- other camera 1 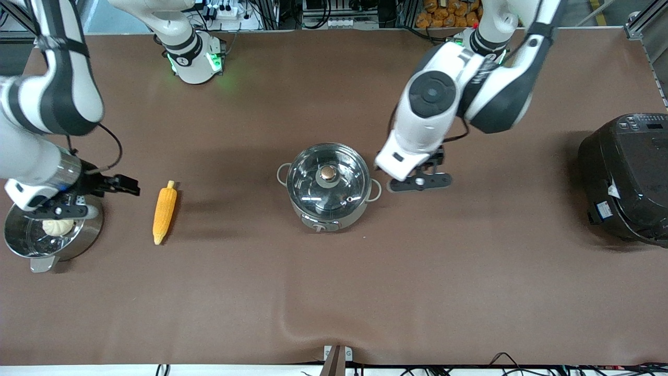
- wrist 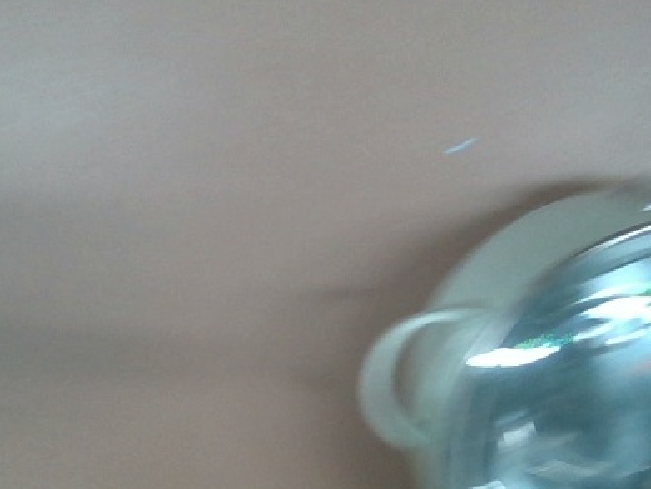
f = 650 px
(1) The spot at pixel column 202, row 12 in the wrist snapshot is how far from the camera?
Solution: 401 mm
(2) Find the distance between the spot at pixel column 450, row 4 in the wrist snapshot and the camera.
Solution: 395 mm
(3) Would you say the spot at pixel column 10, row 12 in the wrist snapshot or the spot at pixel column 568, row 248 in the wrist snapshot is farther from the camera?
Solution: The spot at pixel column 10, row 12 in the wrist snapshot
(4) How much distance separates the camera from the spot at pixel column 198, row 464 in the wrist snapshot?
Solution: 428 mm
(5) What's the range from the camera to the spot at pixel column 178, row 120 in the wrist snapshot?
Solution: 408 mm
